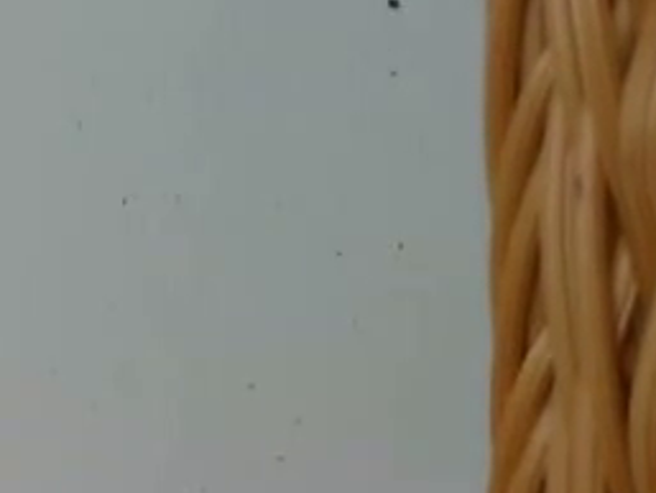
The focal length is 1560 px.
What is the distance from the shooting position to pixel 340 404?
0.947 ft

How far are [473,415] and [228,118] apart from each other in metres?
0.075

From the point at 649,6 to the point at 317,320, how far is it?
0.603 feet

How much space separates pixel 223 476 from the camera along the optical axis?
274 mm

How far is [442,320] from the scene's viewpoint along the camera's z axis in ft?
0.997

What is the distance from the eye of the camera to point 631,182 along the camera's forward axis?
0.107 meters

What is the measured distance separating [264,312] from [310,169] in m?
0.030

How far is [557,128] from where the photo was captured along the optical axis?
0.111m

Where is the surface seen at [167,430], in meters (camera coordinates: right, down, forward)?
(-0.028, 0.032, 0.269)

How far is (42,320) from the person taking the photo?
26.1cm

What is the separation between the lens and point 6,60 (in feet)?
0.871

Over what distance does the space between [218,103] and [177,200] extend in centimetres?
2.1

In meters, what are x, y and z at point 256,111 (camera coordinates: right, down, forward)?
(-0.013, -0.025, 0.291)

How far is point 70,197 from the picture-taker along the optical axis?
0.878 feet

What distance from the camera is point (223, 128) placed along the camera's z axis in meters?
0.287

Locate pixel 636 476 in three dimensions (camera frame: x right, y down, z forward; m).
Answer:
(0.020, 0.015, 0.105)
